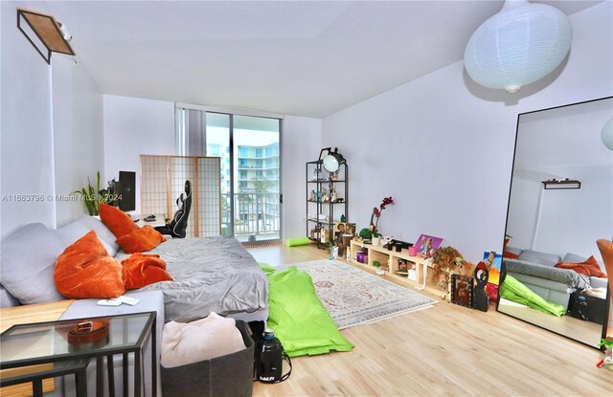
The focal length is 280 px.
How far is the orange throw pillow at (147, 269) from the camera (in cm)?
185.4
